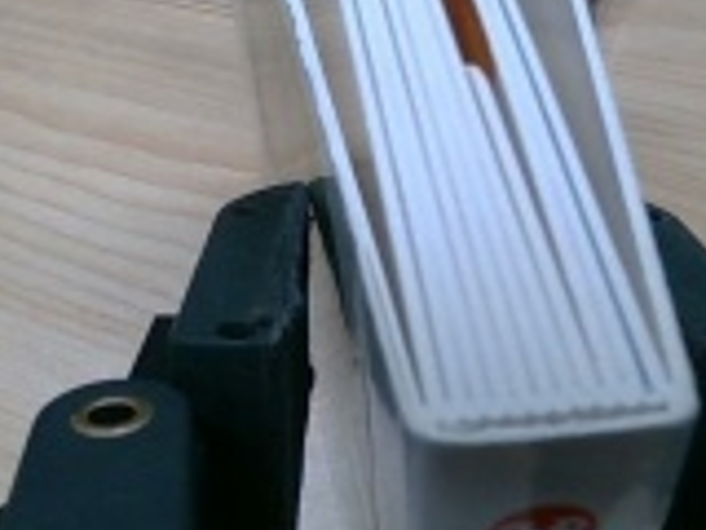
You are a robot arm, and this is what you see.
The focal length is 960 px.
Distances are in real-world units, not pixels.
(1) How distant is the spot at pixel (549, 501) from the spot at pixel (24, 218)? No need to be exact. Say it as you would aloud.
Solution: Twenty-one centimetres
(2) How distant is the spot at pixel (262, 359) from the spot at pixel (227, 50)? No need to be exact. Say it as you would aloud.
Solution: Twenty-five centimetres
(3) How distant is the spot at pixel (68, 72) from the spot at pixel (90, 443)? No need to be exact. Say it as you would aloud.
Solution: Twenty-six centimetres
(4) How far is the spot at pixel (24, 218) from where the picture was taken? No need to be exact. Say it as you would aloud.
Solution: Twenty-six centimetres
